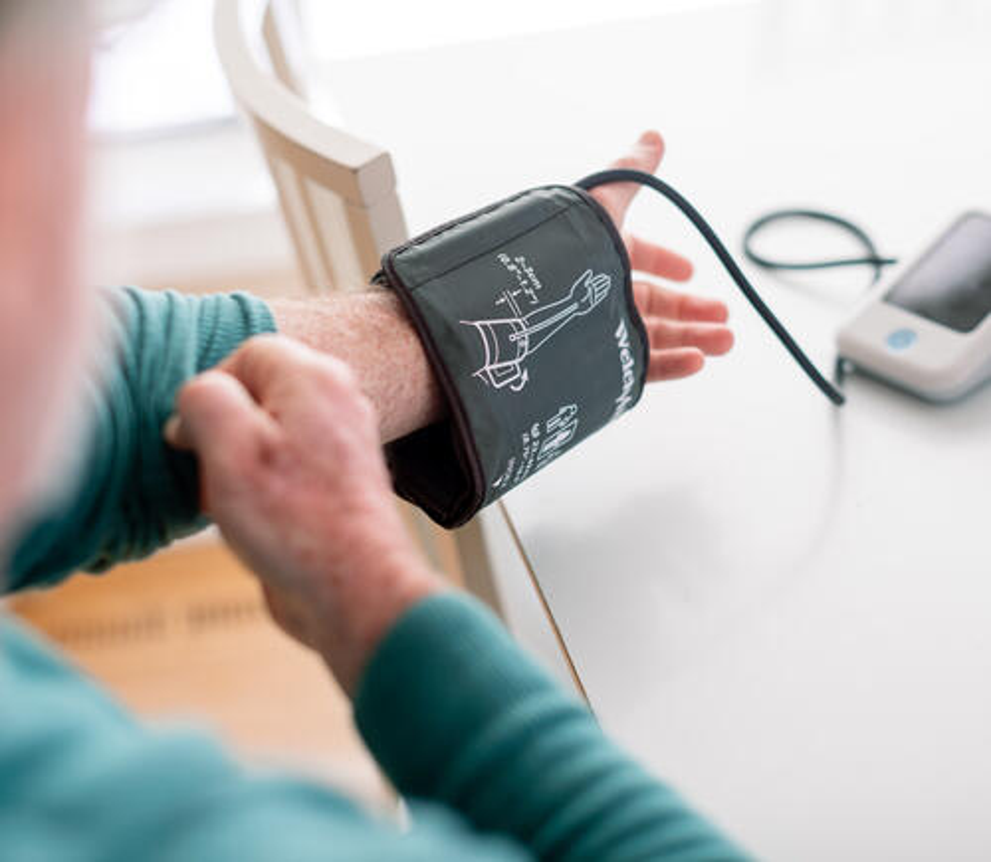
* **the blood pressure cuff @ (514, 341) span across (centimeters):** 13.7
